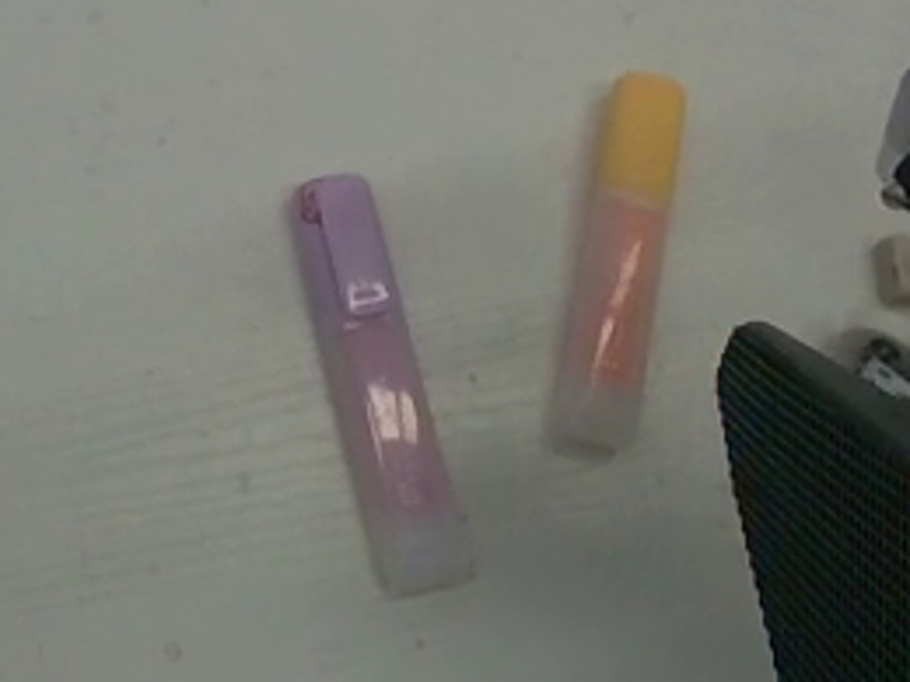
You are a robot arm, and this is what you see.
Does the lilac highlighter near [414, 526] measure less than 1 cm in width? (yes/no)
No.
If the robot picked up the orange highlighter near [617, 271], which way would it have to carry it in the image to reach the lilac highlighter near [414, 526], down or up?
down
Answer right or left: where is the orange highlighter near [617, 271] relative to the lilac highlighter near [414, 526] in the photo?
right
